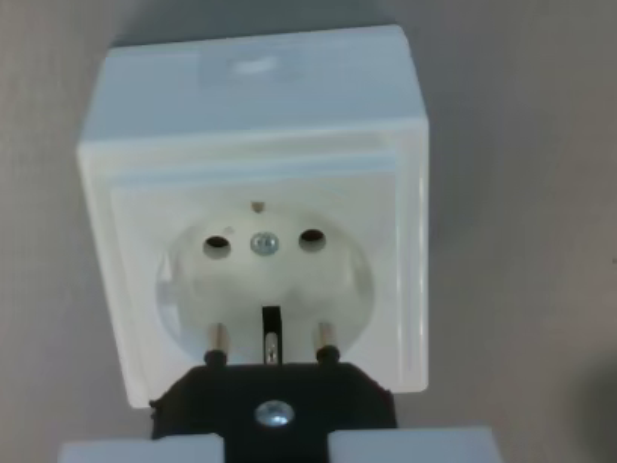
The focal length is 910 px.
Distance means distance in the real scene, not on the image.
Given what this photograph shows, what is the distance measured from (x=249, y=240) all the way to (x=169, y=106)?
32 mm

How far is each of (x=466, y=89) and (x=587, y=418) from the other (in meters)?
0.105

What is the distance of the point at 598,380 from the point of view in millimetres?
246

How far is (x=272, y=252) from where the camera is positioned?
0.181m

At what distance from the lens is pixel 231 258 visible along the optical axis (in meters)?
0.183

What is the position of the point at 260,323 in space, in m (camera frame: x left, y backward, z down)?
(0.010, -0.186, 0.019)

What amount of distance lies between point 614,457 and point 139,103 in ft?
0.563

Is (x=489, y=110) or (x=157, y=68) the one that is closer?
(x=157, y=68)

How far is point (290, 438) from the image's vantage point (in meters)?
0.113

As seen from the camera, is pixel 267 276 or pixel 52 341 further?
pixel 52 341

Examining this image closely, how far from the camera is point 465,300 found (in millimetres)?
230

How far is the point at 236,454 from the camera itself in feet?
0.365

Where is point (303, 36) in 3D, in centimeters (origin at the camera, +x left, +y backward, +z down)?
(0.1, -18.8, -4.0)

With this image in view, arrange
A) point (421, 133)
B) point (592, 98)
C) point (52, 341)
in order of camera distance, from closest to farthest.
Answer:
point (421, 133) < point (592, 98) < point (52, 341)

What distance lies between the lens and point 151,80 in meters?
0.175

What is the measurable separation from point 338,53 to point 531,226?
7.0 cm

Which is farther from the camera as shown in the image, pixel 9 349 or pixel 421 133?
pixel 9 349

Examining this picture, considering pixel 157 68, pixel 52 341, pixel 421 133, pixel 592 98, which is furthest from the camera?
pixel 52 341

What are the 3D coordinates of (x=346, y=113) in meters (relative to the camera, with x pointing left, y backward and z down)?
(-0.006, -0.157, -0.020)

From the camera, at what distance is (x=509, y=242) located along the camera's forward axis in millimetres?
221

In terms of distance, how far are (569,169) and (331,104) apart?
0.075m

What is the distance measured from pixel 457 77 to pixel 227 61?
0.170 feet

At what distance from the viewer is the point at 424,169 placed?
157 mm
